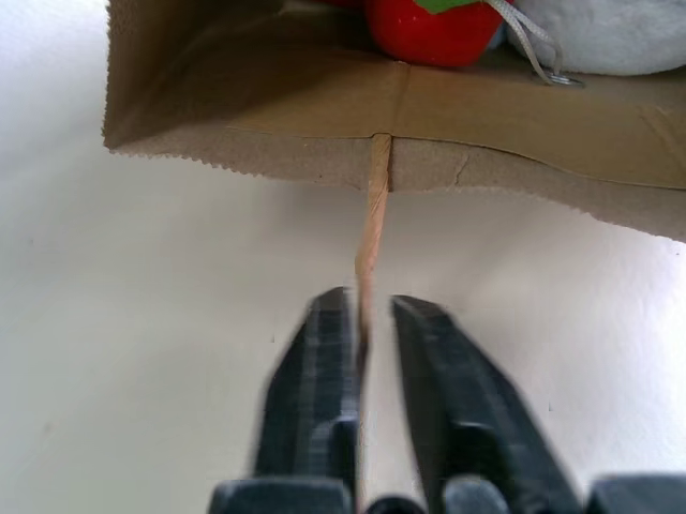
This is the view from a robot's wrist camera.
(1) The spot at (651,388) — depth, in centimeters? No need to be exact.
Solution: The depth is 12 centimeters.
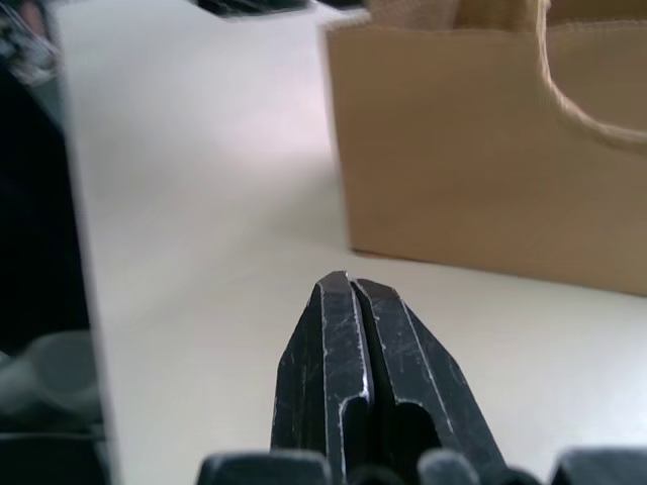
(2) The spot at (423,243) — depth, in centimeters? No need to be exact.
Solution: The depth is 21 centimeters.
